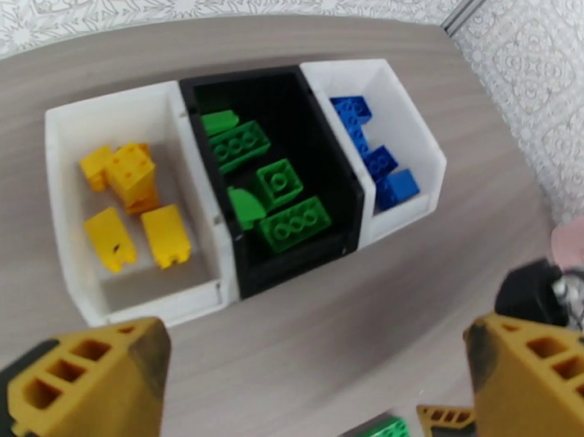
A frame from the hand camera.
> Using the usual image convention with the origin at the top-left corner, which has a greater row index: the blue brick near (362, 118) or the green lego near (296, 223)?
the green lego
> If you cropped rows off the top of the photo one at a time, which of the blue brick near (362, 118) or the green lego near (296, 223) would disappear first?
the blue brick
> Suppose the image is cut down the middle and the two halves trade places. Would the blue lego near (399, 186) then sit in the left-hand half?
yes
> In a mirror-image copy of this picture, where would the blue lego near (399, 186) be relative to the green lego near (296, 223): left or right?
left
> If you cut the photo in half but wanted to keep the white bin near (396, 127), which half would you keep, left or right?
right
